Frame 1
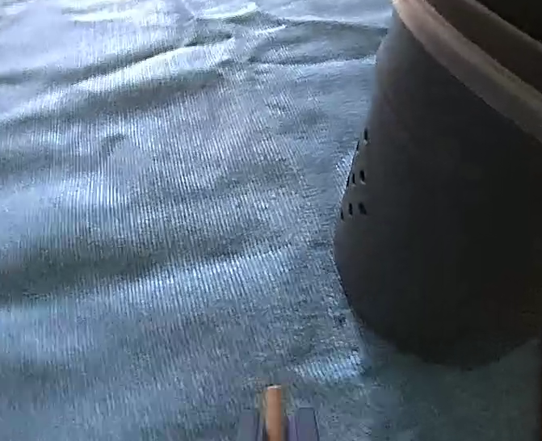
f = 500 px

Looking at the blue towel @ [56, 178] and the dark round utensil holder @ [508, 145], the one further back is the blue towel.
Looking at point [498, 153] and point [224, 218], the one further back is point [224, 218].
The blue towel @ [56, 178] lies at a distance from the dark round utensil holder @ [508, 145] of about 16 cm.
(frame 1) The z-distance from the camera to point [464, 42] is 7 cm.
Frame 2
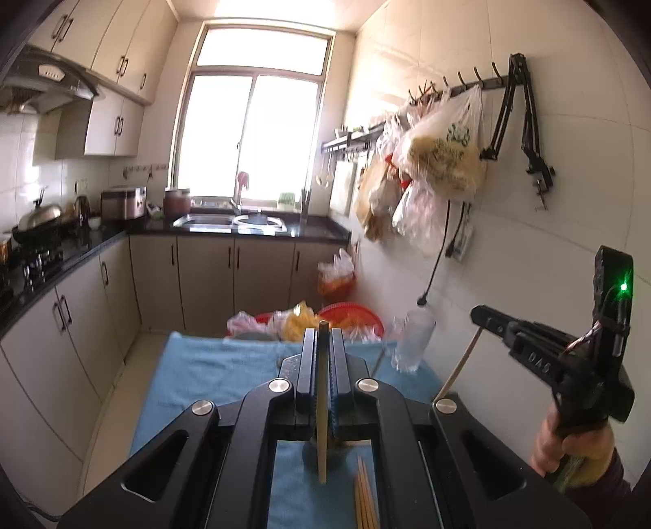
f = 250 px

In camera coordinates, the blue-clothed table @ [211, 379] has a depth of 47 cm.
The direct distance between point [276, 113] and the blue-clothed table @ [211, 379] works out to 198 cm.
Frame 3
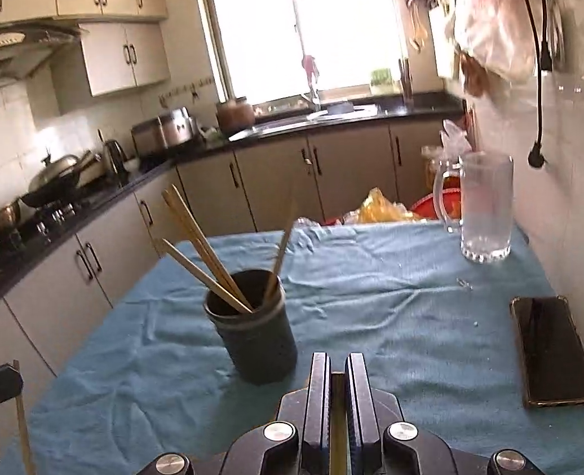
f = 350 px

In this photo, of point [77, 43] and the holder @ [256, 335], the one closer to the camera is the holder @ [256, 335].
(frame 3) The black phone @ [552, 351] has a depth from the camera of 27 cm.
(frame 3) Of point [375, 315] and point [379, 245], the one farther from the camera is point [379, 245].
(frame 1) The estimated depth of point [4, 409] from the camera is 12 cm.
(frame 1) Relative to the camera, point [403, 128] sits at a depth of 9 cm.
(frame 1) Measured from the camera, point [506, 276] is 10 cm away.
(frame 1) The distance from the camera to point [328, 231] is 16 cm.
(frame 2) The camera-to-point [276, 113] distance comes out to 172 cm.
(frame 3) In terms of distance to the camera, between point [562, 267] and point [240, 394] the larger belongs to point [562, 267].
